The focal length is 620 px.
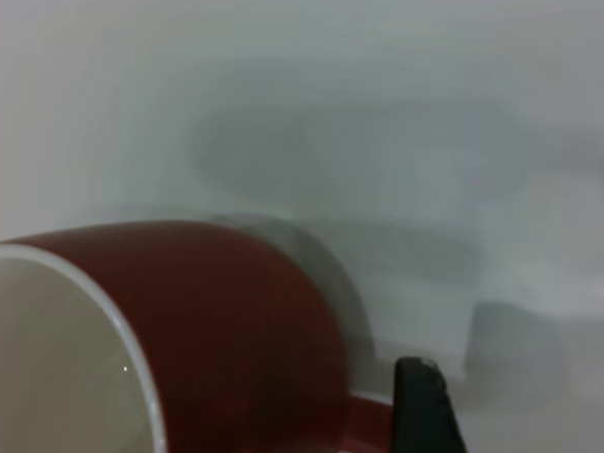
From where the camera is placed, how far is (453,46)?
0.145 m

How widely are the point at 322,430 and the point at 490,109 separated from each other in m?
0.082

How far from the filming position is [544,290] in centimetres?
13.8

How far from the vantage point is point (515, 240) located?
0.140m

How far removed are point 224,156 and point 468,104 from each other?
0.065 meters

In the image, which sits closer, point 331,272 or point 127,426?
point 331,272

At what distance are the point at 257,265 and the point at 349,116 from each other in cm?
4.4

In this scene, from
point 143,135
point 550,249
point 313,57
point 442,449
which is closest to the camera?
point 442,449

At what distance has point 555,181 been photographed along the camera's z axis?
136 mm

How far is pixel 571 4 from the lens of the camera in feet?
0.441

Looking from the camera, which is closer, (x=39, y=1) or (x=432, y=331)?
(x=432, y=331)

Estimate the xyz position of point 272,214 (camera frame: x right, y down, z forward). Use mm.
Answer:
(-8, -3, 165)

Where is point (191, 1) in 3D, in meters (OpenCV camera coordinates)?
(-0.031, -0.062, 0.174)

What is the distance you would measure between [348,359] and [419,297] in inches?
1.01

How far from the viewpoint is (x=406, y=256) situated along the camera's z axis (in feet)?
0.493

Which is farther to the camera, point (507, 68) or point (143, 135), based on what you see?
point (143, 135)

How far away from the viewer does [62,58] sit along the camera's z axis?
0.193 metres

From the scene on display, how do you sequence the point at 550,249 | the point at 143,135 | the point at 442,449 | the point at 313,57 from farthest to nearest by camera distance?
1. the point at 143,135
2. the point at 313,57
3. the point at 550,249
4. the point at 442,449

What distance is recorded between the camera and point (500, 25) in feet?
0.461

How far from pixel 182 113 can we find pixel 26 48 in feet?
0.209

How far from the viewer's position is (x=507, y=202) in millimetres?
141

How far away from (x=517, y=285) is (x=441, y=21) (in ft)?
0.206

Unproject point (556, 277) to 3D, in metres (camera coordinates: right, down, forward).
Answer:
(0.055, 0.011, 0.137)
